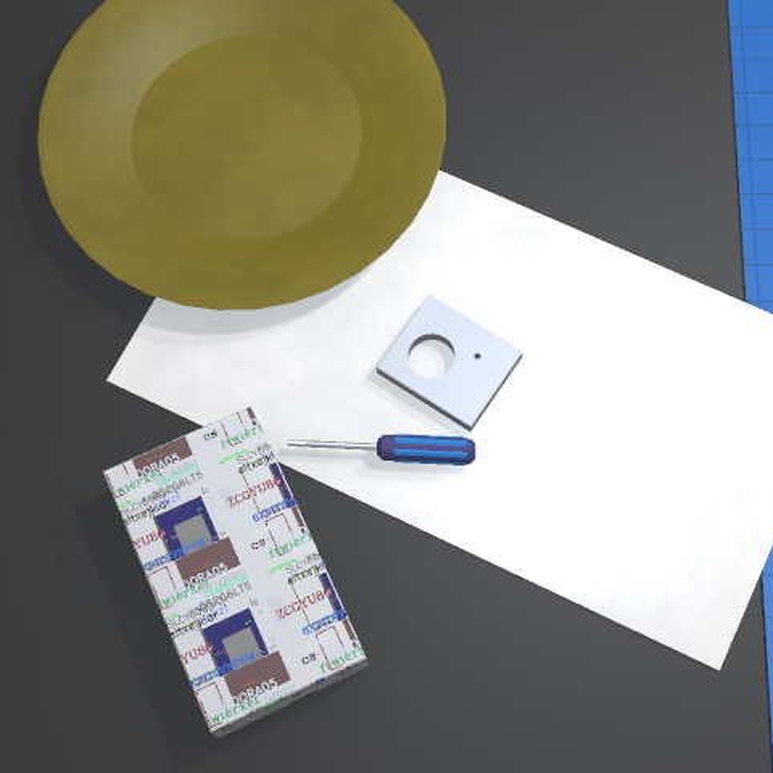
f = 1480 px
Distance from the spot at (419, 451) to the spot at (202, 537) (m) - 0.128m
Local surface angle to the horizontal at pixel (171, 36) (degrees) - 18 deg
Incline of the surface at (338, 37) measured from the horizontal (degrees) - 18 deg
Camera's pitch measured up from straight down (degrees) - 19 deg
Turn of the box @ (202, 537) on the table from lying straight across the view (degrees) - 65 deg
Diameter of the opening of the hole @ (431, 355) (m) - 0.027m
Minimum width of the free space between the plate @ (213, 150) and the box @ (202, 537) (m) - 0.060m
